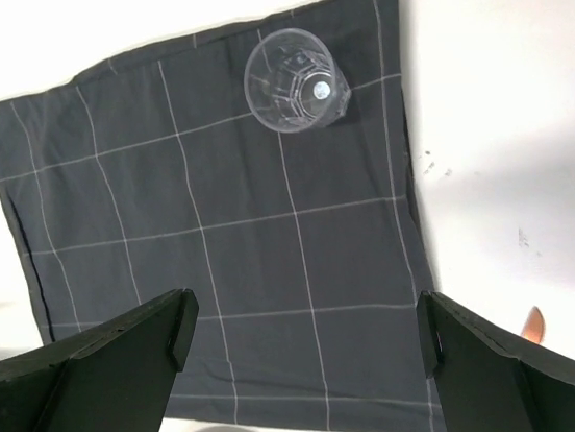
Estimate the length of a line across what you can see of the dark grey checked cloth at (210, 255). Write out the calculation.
Real span ≈ 36.4 cm
Edges: (184, 37), (230, 421)
Span in the image = √((230 - 184)² + (421 - 37)²) = 387 px
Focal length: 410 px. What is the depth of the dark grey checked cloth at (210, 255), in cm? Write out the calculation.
Depth = focal length × real span / span in the image = 410 × 36.4 / 387 = 38.6 cm
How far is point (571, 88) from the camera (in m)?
0.27
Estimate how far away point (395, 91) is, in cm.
30.3
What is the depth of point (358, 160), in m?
0.33
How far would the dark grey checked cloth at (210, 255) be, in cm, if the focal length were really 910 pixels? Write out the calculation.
Depth = focal length × real span / span in the image = 910 × 36.4 / 387 = 85.6 cm
